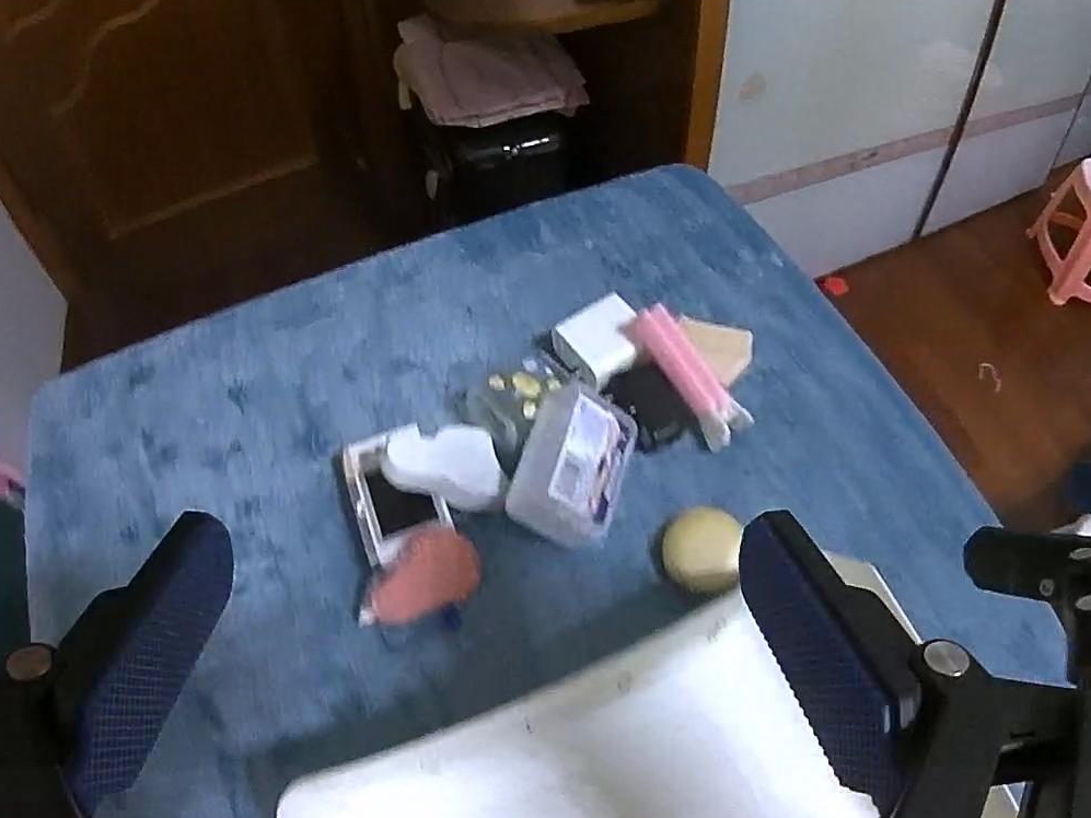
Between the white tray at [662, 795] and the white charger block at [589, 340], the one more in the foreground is the white tray.
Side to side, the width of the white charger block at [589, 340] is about 6.0 cm.
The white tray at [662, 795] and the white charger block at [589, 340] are 29.8 cm apart.
